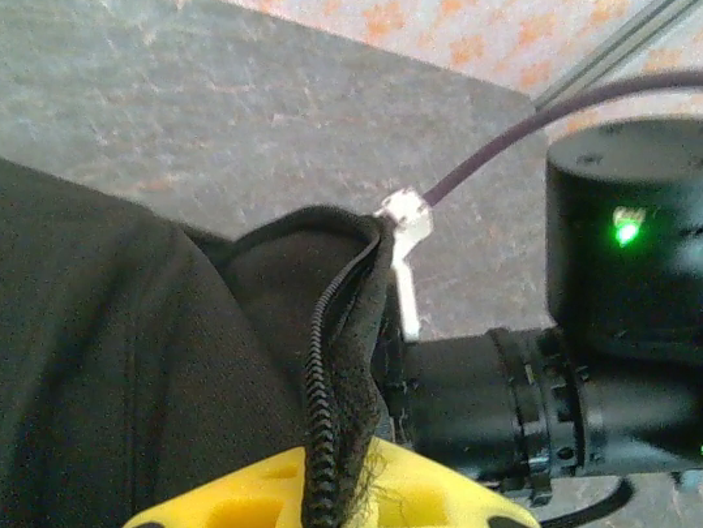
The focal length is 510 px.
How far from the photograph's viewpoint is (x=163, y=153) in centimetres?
42.4

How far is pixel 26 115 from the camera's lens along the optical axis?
14.68 inches

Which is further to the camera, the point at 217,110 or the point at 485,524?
the point at 217,110

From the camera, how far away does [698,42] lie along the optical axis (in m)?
0.684

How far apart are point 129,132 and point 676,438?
414 mm

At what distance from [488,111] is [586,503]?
0.511m

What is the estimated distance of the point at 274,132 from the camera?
1.646ft

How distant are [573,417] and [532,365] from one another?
0.021 metres

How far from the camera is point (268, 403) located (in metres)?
0.171

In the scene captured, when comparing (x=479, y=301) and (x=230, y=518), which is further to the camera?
(x=479, y=301)

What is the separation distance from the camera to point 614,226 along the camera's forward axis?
14.2 cm

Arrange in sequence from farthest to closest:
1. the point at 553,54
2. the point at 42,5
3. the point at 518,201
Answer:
the point at 553,54
the point at 518,201
the point at 42,5

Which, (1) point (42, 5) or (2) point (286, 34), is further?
(2) point (286, 34)

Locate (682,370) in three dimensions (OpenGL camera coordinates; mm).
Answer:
(107, -35, -170)

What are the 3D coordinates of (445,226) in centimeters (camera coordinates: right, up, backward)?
(10.4, 4.2, -57.9)

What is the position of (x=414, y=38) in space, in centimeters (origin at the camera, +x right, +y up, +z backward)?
(8.0, 29.1, -66.9)

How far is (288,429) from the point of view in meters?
0.164

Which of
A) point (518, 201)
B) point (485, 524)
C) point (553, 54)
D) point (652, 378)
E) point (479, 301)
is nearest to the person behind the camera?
point (485, 524)

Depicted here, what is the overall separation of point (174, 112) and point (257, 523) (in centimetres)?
43.8

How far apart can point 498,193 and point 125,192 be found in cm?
45.5

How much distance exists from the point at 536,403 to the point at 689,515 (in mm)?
569

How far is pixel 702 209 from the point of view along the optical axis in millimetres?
133

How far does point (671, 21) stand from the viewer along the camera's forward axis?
69.8cm
